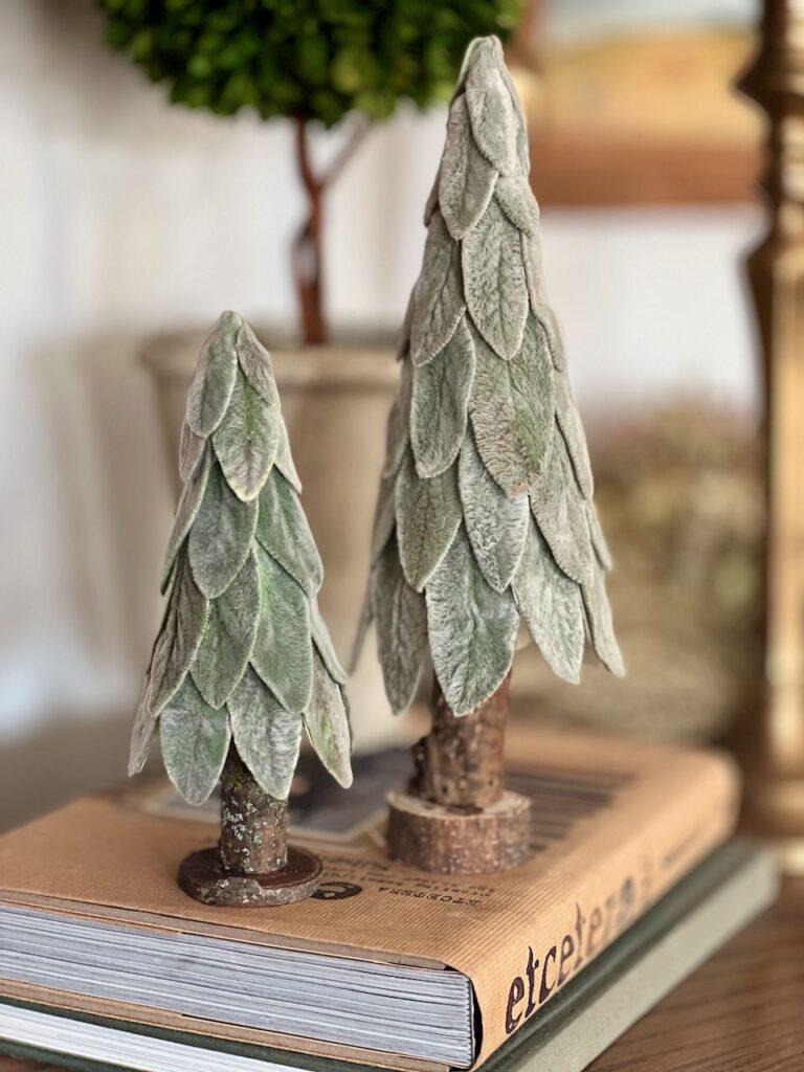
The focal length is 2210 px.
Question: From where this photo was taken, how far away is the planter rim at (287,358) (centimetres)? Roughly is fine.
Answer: 93

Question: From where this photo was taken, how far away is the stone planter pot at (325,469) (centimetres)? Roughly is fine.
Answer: 96

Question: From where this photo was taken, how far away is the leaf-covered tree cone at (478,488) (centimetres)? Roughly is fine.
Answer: 76

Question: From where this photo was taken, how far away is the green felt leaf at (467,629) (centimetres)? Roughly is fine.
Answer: 76

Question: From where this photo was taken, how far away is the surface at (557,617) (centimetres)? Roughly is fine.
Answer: 77

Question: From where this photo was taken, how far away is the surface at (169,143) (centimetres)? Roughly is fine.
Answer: 110

